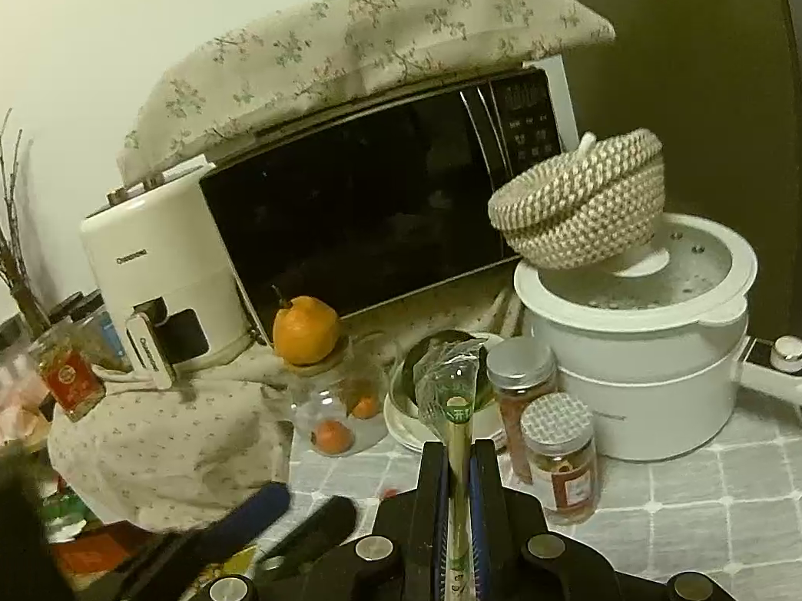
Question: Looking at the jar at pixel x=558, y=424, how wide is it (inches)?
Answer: about 2.1 inches

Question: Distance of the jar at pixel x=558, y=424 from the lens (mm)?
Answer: about 360 millimetres

